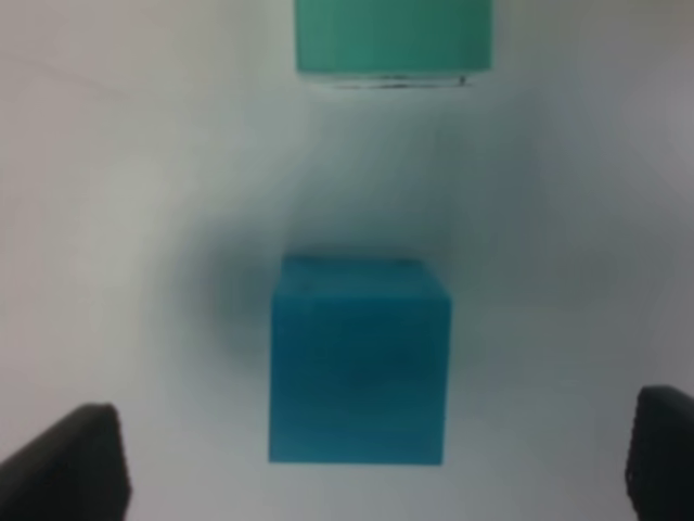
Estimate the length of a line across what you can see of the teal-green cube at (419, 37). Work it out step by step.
True size ≈ 3.9 cm
Edge pixels: (297, 37), (490, 37)
Size in pixels = 490 − 297 = 193 px
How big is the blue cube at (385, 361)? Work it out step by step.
True size ≈ 3.9 cm
Edge pixels: (270, 358), (448, 364)
Size in pixels = √((448 − 270)² + (364 − 358)²) = 178 px
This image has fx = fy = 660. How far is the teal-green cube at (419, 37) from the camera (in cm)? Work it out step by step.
Depth = focal length × true size ÷ size in pixels = 660 × 3.9 ÷ 193 = 13.3 cm
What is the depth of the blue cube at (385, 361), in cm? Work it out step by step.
Depth = focal length × true size ÷ size in pixels = 660 × 3.9 ÷ 178 = 14.5 cm
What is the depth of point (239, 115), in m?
0.169
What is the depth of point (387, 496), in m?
0.188
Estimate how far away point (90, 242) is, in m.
0.172
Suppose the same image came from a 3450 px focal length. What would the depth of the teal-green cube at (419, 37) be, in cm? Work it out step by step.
Depth = focal length × true size ÷ size in pixels = 3450 × 3.9 ÷ 193 = 69.7 cm
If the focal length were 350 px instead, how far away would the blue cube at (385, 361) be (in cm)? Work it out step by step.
Depth = focal length × true size ÷ size in pixels = 350 × 3.9 ÷ 178 = 7.7 cm
